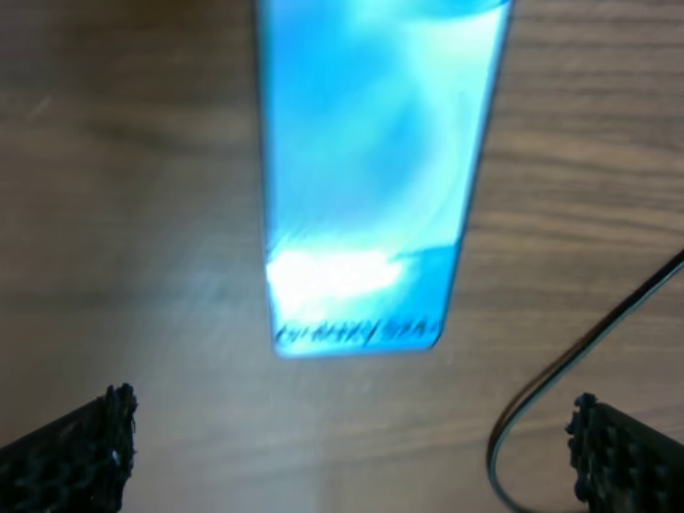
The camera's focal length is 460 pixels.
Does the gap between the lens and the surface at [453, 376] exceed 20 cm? Yes
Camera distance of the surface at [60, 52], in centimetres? 13.8 cm
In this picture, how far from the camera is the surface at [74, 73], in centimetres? 14.1 cm
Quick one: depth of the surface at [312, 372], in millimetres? 223 mm
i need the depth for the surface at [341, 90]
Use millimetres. 144 mm
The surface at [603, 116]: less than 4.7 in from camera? No
